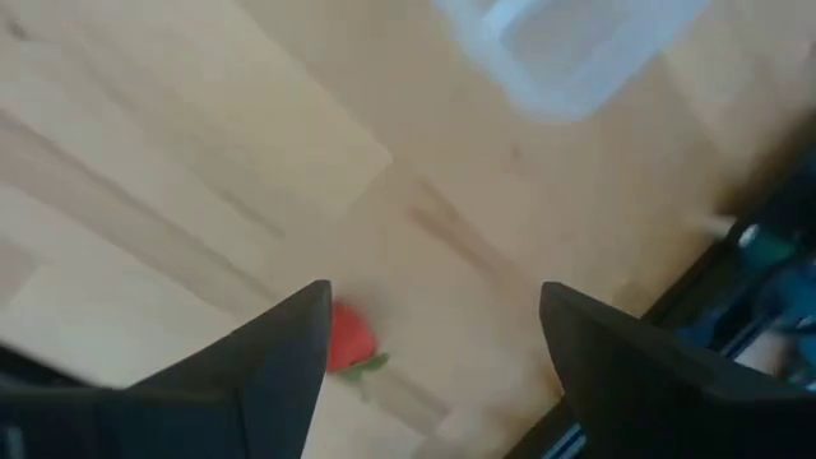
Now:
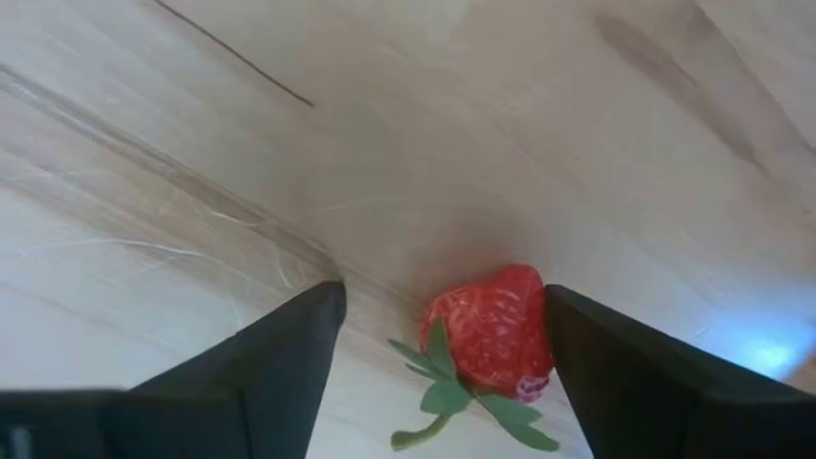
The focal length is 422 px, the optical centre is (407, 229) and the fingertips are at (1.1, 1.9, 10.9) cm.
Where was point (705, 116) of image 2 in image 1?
[465, 254]
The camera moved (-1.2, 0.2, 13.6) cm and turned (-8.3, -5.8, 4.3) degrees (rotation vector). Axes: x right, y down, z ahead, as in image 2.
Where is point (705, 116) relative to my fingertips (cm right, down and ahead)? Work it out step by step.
Same point in image 1: (465, 254)
Lens distortion: small
Without the rotation = (465, 254) rotated by (8.3, 5.8, -4.3) degrees = (509, 186)
Shift in x = 509 - 705 = -196 px
Pixels from centre = 509 - 407 = 102 px
Depth = (focal length * move right - pixels from centre * move ahead) / shift = (422 * (-1.2) - 102 * 13.6) / (-196) = (-506.4 - 1387.2) / (-196) = -1893.6 / (-196) = 9.7 cm
Right of the camera ~ 7.0 cm
Down from the camera ~ -2.6 cm
From the fingertips = (right, down, depth) - fingertips = (7.0, -2.6, 9.7) - (1.1, 1.9, 10.9) = (5.9, -4.5, -1.2) cm
If I closed now, would that point be between the fingertips? no
